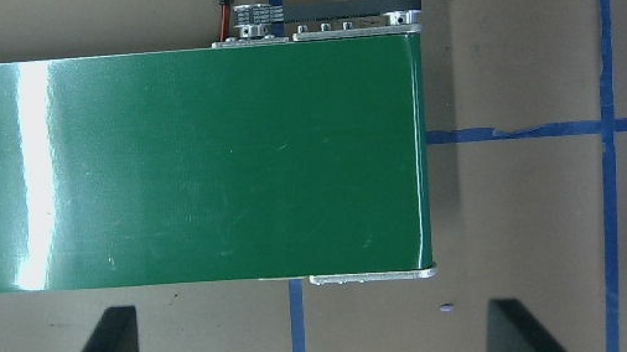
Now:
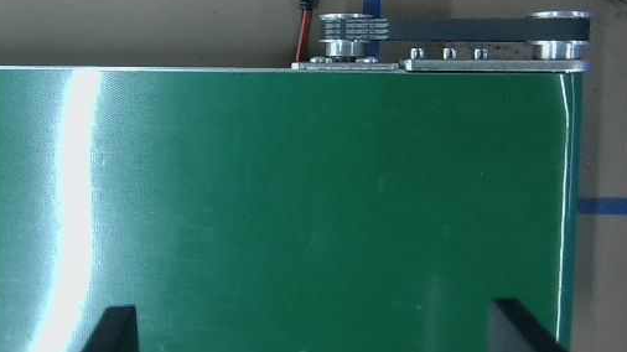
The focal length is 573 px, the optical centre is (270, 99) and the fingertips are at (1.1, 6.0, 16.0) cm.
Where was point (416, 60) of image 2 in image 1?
[301, 33]
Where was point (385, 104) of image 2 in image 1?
[282, 67]
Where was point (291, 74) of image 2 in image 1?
[211, 51]
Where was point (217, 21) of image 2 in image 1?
[156, 18]
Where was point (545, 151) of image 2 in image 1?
[398, 92]
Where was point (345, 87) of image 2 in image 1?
[251, 57]
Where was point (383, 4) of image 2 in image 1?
out of view
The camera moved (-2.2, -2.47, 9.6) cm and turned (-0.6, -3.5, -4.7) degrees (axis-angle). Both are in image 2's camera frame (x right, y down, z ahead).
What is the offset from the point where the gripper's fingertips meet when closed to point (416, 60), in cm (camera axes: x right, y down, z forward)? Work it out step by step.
In image 1: (301, 33)
Lens distortion: small
Corrected for the turn = (301, 33) rotated by (0.6, 3.5, 4.7) degrees = (342, 31)
Parallax in x = 342 − 416 = -74 px
Pixels from centre = 342 − 270 = 72 px
Depth = (focal length × move right − pixels from centre × move ahead) ÷ parallax = (573 × (-2.2) − 72 × 9.6) ÷ (-74) = (-1260.6 − 691.2) ÷ (-74) = -1951.8 ÷ (-74) = 26.4 cm
Right of the camera = (x − centre x) × depth ÷ focal length = (416 − 270) × 26.4 ÷ 573 = 6.7 cm
Down from the camera = (y − centre y) × depth ÷ focal length = (60 − 99) × 26.4 ÷ 573 = -1.8 cm
From the fingertips = (right, down, depth) − fingertips = (6.7, -1.8, 26.4) − (1.1, 6.0, 16.0) = (5.6, -7.8, 10.4) cm
Between the fingers? no
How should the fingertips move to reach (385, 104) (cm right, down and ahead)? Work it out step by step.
In image 1: (282, 67)
Lens distortion: small
Corrected for the turn = (282, 67) rotated by (0.6, 3.5, 4.7) degrees = (320, 63)
Parallax in x = 320 − 385 = -65 px
Pixels from centre = 320 − 270 = 50 px
Depth = (focal length × move right − pixels from centre × move ahead) ÷ parallax = (573 × (-2.2) − 50 × 9.6) ÷ (-65) = (-1260.6 − 480) ÷ (-65) = -1740.6 ÷ (-65) = 26.8 cm
Right of the camera = (x − centre x) × depth ÷ focal length = (385 − 270) × 26.8 ÷ 573 = 5.4 cm
Down from the camera = (y − centre y) × depth ÷ focal length = (104 − 99) × 26.8 ÷ 573 = 0.2 cm
From the fingertips = (right, down, depth) − fingertips = (5.4, 0.2, 26.8) − (1.1, 6.0, 16.0) = (4.3, -5.8, 10.8) cm
Between the fingers? no
